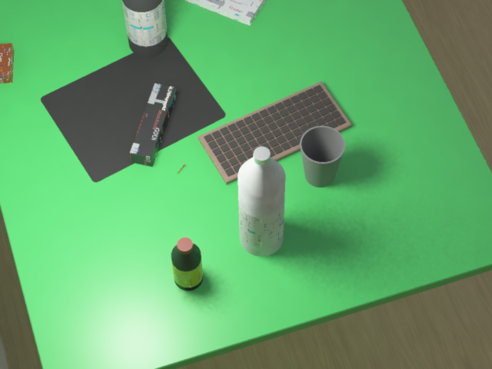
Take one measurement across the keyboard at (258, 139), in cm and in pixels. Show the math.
Physical span ≈ 30.2 cm
Endpoints: (211, 161), (336, 103)
Span in pixels = sqrt((336 - 211)^2 + (161 - 103)^2) = 138 px
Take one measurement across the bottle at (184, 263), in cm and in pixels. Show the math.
Physical span ≈ 5.5 cm
Endpoints: (172, 265), (201, 262)
Span in pixels = sqrt((201 - 172)^2 + (265 - 262)^2) = 29 px
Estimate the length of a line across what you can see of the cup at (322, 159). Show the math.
Physical span ≈ 12.8 cm
Endpoints: (322, 126), (322, 187)
Span in pixels = 187 - 126 = 61 px
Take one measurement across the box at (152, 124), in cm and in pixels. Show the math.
Physical span ≈ 5.2 cm
Endpoints: (141, 121), (164, 129)
Span in pixels = sqrt((164 - 141)^2 + (129 - 121)^2) = 24 px
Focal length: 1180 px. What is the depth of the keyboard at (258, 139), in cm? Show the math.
Depth = focal length * physical span / span in pixels = 1180 * 30.2 / 138 = 258.2 cm
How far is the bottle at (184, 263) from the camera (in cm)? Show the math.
Depth = focal length * physical span / span in pixels = 1180 * 5.5 / 29 = 223.8 cm
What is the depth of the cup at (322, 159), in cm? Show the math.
Depth = focal length * physical span / span in pixels = 1180 * 12.8 / 61 = 247.6 cm
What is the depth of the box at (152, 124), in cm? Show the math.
Depth = focal length * physical span / span in pixels = 1180 * 5.2 / 24 = 255.7 cm
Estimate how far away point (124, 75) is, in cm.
257.8
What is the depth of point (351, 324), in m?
3.20
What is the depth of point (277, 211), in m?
2.21
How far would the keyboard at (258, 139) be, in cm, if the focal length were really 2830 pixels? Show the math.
Depth = focal length * physical span / span in pixels = 2830 * 30.2 / 138 = 619.3 cm
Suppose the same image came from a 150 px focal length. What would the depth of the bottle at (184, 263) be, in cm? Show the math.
Depth = focal length * physical span / span in pixels = 150 * 5.5 / 29 = 28.4 cm
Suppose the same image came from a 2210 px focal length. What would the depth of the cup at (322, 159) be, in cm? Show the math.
Depth = focal length * physical span / span in pixels = 2210 * 12.8 / 61 = 463.7 cm
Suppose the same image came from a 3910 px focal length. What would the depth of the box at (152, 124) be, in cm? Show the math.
Depth = focal length * physical span / span in pixels = 3910 * 5.2 / 24 = 847.2 cm
